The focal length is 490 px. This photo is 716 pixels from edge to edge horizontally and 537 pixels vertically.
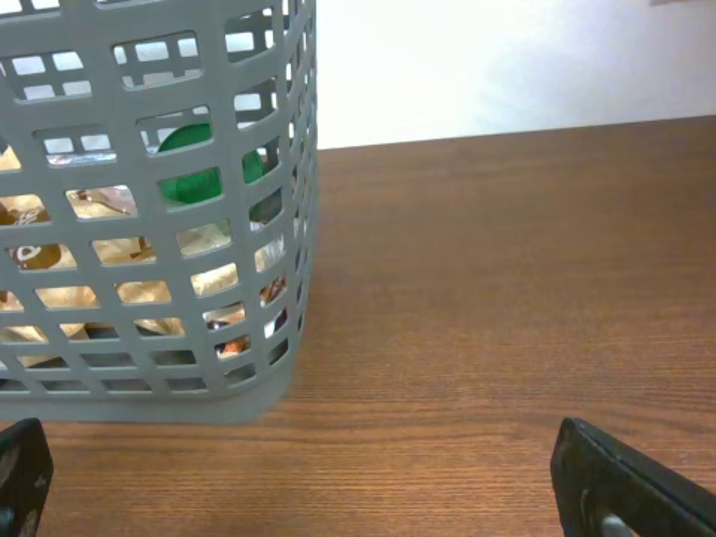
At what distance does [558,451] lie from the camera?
0.091 metres

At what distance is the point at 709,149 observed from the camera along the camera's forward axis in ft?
1.774

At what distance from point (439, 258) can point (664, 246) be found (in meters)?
0.175

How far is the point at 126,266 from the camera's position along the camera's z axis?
0.183 meters

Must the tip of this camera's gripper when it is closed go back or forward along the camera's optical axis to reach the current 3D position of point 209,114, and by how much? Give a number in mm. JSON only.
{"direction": "forward", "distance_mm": 54}

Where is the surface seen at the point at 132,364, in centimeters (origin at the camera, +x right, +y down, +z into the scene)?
(-12.0, 5.1, 24.6)

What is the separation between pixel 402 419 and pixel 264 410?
3.24 inches

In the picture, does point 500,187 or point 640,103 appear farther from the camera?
point 640,103

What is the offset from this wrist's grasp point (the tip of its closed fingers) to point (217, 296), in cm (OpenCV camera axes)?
(-5.0, -2.3, 10.7)

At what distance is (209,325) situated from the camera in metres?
0.223

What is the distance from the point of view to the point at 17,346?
8.67 inches

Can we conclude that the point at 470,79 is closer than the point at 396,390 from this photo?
No

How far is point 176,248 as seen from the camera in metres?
0.180

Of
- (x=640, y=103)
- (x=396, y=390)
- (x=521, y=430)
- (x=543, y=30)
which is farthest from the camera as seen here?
(x=640, y=103)

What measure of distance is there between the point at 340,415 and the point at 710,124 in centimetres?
56.8

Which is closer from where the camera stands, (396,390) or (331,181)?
(396,390)

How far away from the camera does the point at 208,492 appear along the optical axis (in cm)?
25.0

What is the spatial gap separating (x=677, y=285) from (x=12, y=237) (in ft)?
1.350

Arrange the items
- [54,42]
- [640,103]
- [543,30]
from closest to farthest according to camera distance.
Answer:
[54,42] < [543,30] < [640,103]

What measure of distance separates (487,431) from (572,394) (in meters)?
0.059

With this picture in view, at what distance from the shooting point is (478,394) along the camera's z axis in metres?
0.298

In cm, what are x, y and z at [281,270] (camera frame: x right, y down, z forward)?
(-3.6, 0.1, 22.2)

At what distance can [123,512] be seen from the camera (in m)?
0.242

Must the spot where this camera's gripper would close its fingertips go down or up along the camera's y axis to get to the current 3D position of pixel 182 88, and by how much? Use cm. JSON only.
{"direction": "up", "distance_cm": 8.8}

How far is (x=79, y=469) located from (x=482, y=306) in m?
0.282

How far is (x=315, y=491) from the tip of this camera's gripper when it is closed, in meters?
0.177

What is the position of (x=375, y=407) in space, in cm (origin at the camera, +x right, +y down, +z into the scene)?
(0.9, 8.3, 29.2)
